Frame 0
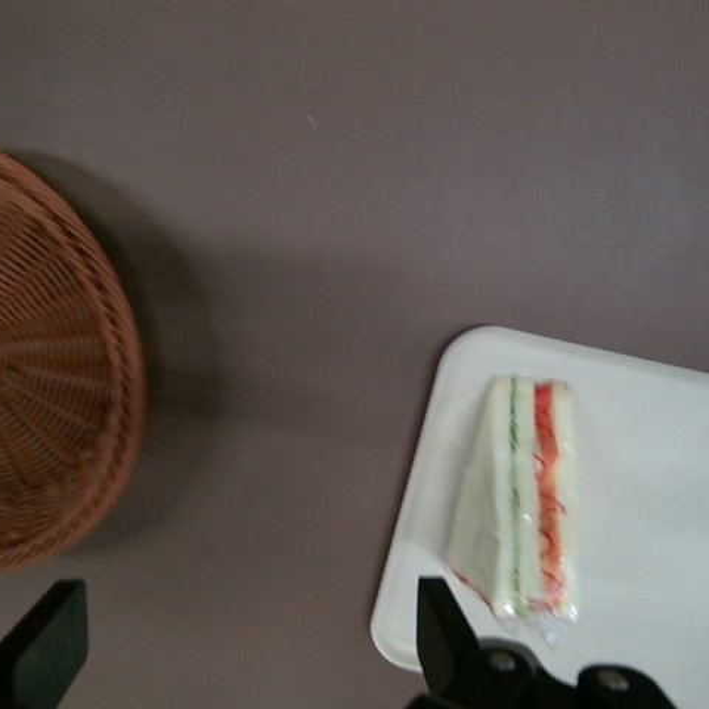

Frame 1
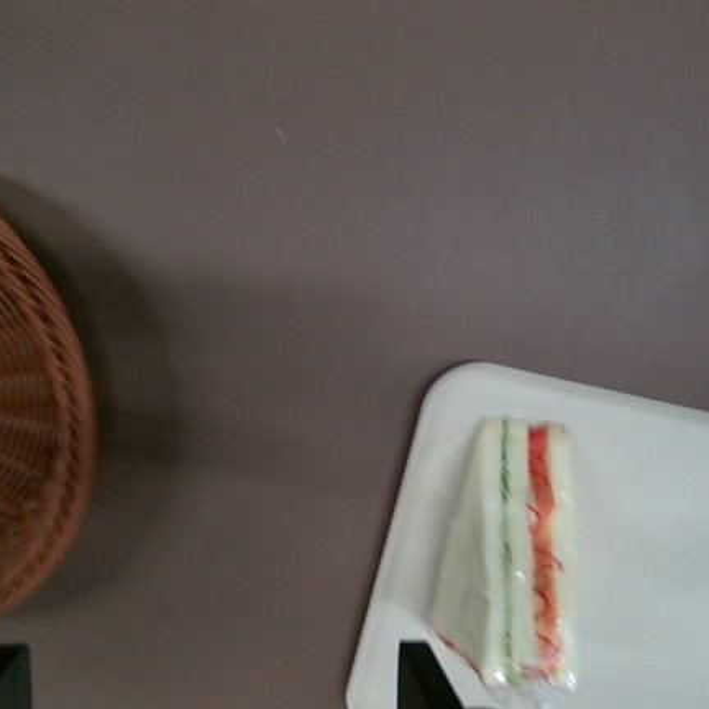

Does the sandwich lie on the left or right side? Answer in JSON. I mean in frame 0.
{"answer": "right"}
